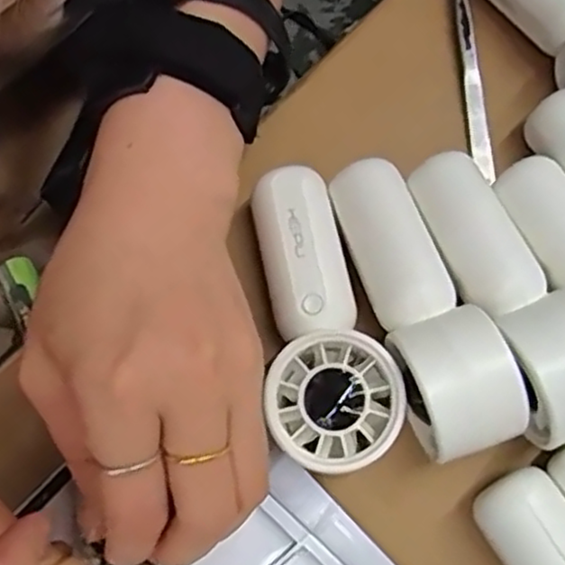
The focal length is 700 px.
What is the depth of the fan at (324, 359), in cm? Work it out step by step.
Edge pixels: (311, 168), (332, 476)
True span ~ 11.2 cm
Span in the image = sqrt((332 - 311)**2 + (476 - 168)**2) = 309 px
Depth = focal length * true span / span in the image = 700 * 11.2 / 309 = 25.4 cm
